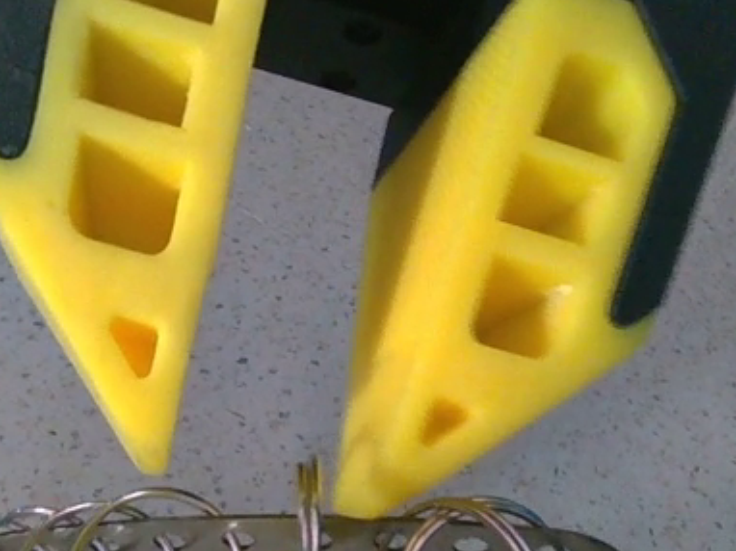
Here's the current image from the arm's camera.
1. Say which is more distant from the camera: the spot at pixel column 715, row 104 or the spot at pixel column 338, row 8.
The spot at pixel column 338, row 8
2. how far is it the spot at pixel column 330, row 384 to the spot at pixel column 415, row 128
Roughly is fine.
183 millimeters
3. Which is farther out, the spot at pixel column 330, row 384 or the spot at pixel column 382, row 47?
The spot at pixel column 330, row 384
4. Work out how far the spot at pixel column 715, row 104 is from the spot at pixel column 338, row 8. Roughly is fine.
59 millimeters
